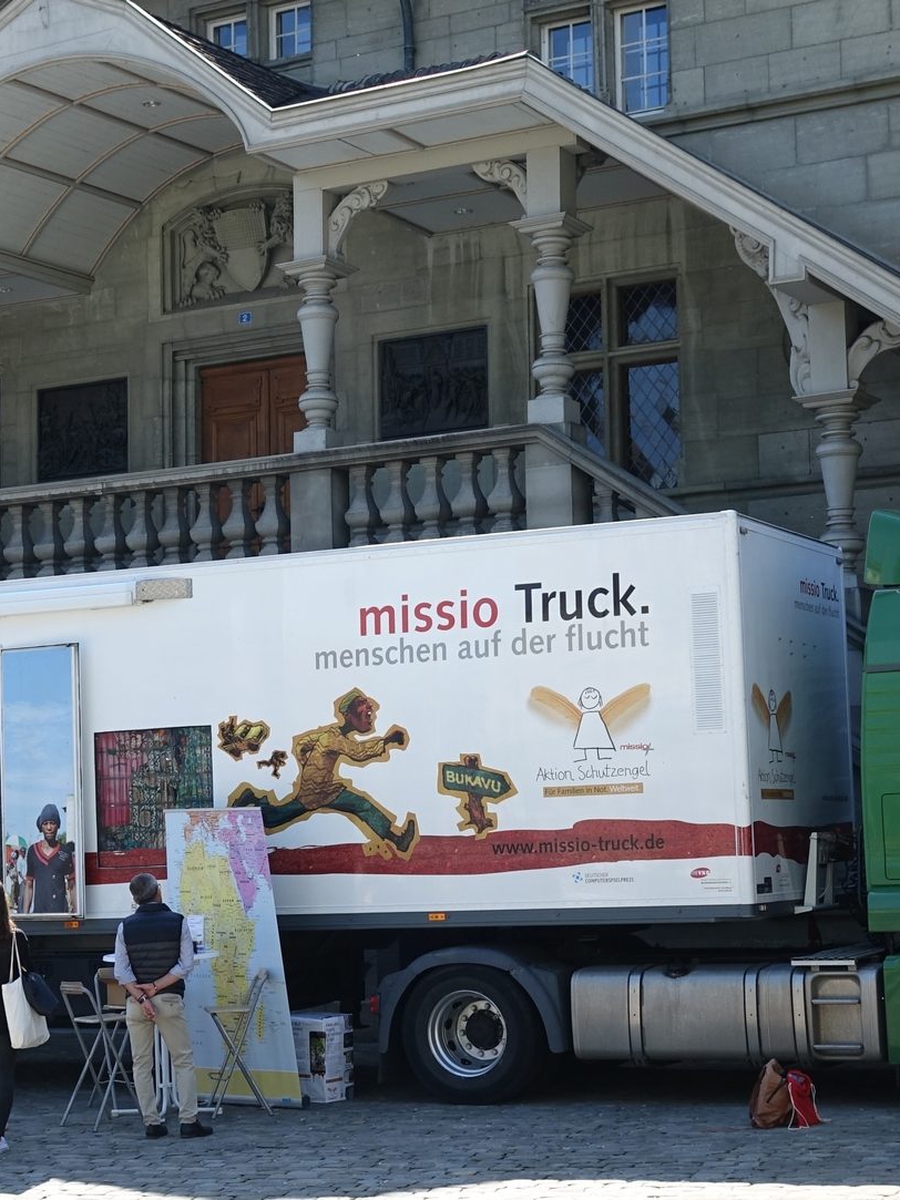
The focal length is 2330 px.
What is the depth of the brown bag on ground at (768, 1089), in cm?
1246.1
